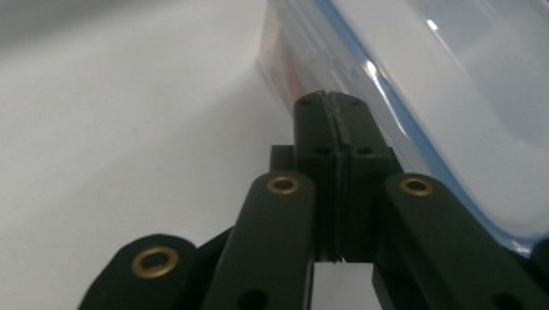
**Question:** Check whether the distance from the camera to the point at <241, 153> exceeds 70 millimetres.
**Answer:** Yep.

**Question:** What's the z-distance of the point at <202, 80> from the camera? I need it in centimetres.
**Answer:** 16.5 centimetres.

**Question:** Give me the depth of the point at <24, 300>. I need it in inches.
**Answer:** 4.9 inches.

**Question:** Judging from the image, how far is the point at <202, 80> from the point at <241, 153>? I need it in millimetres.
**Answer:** 36 millimetres.

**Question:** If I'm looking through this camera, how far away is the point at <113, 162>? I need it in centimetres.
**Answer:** 14.5 centimetres.

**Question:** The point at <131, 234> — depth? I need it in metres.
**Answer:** 0.137 metres.

